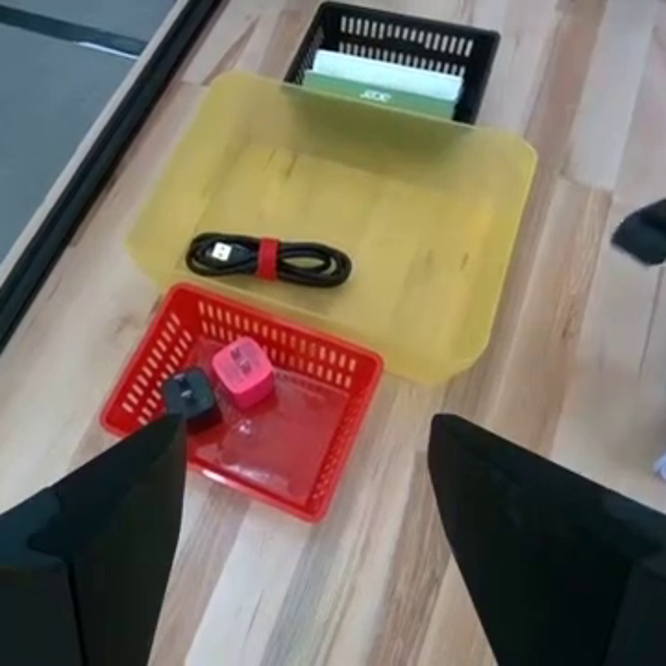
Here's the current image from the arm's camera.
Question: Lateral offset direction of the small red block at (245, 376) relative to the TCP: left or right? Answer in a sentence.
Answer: Horizontally, the small red block at (245, 376) is offset from the gripper to the left.

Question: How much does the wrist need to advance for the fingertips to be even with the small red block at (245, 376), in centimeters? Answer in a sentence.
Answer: Only counting the approach direction, the small red block at (245, 376) is forward of the fingertip plane by 27.0 cm.

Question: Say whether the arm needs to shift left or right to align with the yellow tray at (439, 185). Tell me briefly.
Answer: The yellow tray at (439, 185) lies to the gripper's right.

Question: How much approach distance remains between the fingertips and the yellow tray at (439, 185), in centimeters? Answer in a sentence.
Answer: In the pointing direction, the distance still to close between the jaws and the yellow tray at (439, 185) is 41.4 cm.

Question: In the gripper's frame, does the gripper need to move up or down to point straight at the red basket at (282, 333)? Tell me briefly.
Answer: It's down in the gripper's frame.

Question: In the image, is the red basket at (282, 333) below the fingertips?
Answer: No.

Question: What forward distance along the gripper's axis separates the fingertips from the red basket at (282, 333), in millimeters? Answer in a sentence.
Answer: The red basket at (282, 333) lies ahead of the gripper tips, along the gripper axis, by 285 mm.

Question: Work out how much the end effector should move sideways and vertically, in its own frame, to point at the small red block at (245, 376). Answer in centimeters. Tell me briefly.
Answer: You'd move 2.0 cm left and 10.4 cm down.

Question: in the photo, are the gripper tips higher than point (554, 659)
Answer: Yes.

